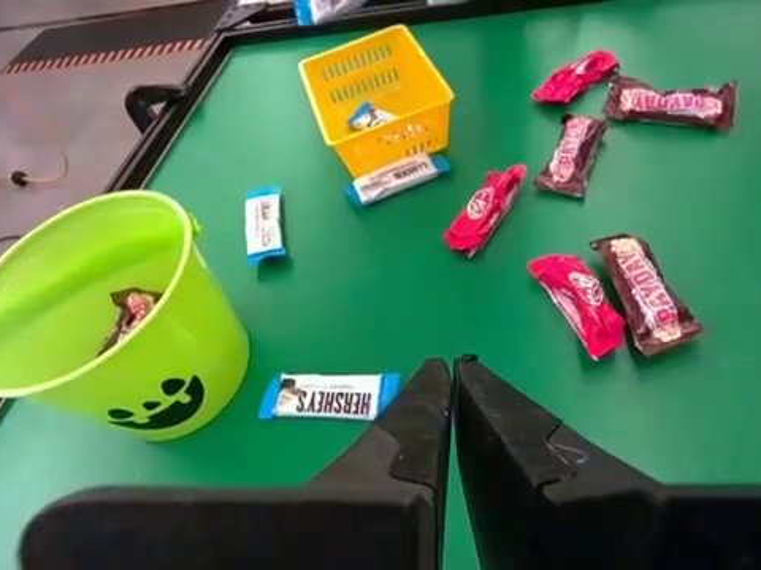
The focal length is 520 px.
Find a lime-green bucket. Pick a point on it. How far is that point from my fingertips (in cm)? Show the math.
Where the fingertips would meet: pixel (451, 380), depth ≈ 11.0 cm
Lime-green bucket: pixel (38, 317), depth ≈ 34.1 cm
Ahead = object depth − fingertip depth = 34.1 − 11.0 = 23.1 cm
Right of the fingertips ≈ -25.5 cm
Down from the fingertips ≈ -0.1 cm
Straight-line distance = √(ahead² + right² + down²) = √(23.1² + (-25.5)² + (-0.1)²) = 34.4 cm
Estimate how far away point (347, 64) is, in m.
0.52
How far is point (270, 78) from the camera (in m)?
0.62
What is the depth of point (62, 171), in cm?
234.7
